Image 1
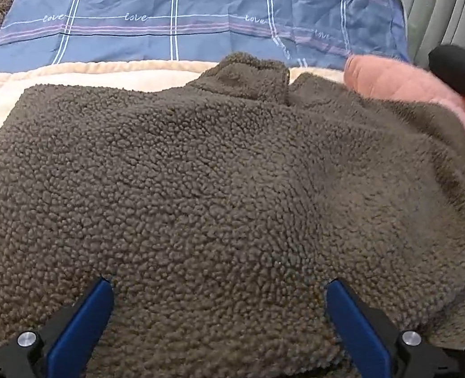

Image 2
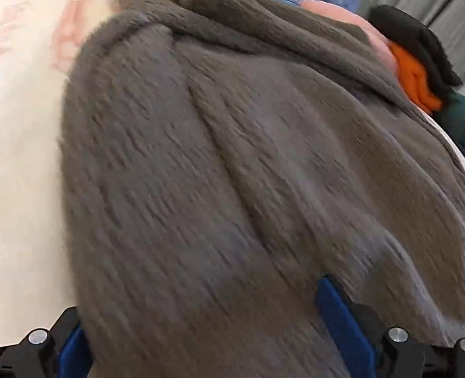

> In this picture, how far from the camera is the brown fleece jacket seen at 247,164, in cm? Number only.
12.8
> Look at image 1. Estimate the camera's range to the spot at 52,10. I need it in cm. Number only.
54.0
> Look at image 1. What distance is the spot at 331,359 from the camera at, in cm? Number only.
8.9
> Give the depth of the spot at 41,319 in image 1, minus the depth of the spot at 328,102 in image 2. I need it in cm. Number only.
-10.4
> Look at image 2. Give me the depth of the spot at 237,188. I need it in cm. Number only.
12.4
